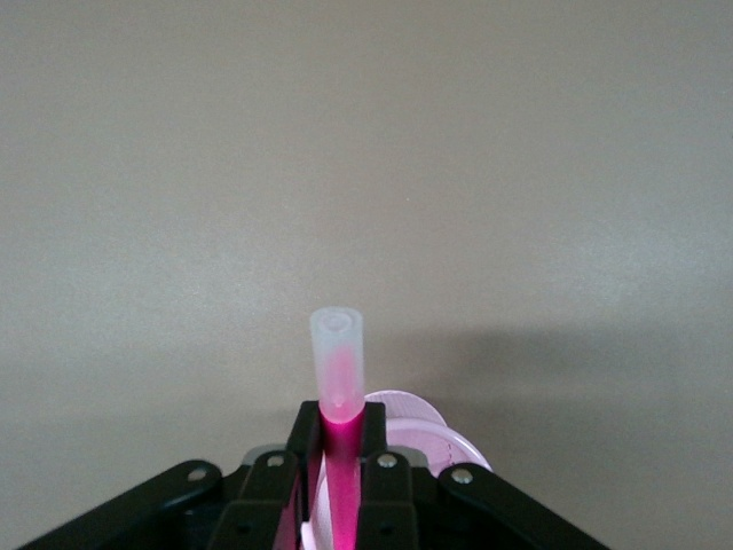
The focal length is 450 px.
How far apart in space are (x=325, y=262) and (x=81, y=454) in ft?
0.667

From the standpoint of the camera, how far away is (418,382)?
0.971 ft

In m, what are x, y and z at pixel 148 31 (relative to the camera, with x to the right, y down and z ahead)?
(-0.157, -0.176, 0.311)

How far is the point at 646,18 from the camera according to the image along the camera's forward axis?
1.038ft

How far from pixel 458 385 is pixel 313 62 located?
0.245 metres

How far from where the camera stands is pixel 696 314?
0.991 feet

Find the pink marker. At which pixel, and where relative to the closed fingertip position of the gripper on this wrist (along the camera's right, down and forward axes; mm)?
(341, 395), offset (2, -26, -27)

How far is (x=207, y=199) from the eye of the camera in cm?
30.3

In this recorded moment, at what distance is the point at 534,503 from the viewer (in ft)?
0.329

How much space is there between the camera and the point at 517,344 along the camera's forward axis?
299mm

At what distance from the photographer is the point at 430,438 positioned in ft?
0.766

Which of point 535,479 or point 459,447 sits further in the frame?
point 535,479

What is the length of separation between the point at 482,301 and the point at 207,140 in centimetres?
21.9

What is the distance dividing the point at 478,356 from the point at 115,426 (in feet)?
0.804

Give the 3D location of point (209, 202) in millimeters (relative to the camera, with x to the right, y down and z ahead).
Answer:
(-110, -53, 303)

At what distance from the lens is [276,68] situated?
0.310m

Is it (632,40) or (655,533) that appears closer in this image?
(655,533)
